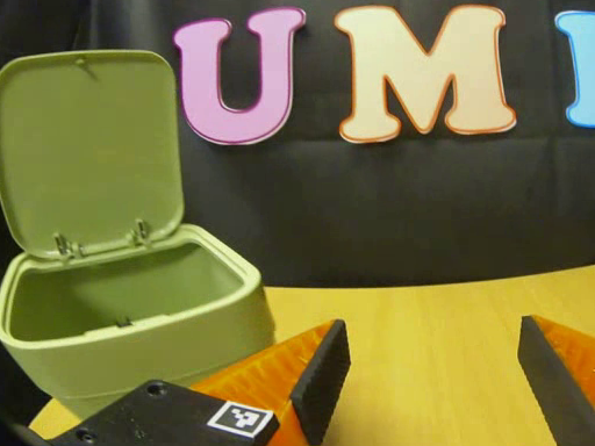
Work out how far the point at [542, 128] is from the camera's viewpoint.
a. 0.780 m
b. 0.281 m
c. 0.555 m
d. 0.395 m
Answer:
c
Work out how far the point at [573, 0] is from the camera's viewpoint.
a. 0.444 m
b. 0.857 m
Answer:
a
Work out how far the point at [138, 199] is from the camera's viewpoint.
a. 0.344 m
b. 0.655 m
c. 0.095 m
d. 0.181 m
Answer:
a
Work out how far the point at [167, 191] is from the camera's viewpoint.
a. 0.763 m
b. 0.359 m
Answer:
b
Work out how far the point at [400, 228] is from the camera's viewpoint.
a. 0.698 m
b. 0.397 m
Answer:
a
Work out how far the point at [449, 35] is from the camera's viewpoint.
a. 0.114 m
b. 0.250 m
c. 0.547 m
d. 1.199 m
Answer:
c
